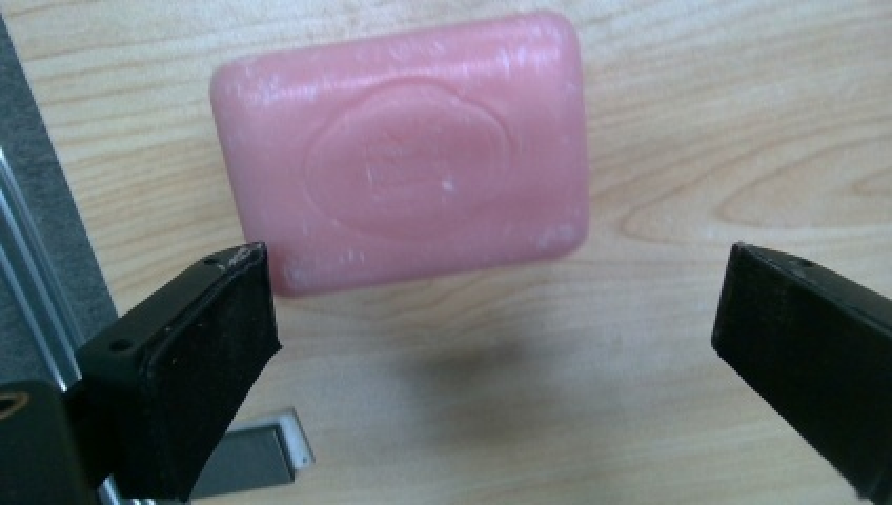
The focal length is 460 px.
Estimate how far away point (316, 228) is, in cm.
10.0
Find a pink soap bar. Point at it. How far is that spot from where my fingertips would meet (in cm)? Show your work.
Where the fingertips would meet: at (487, 260), depth: about 11.2 cm
Pink soap bar: at (404, 137), depth: about 9.5 cm
Ahead = object depth - fingertip depth = 9.5 - 11.2 = -1.7 cm
Right of the fingertips: about -1.8 cm
Down from the fingertips: about -2.6 cm
Total distance = sqrt(ahead^2 + right^2 + down^2) = sqrt((-1.7)^2 + (-1.8)^2 + (-2.6)^2) = 3.6 cm
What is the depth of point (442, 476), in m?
0.148
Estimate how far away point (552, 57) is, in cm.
9.2
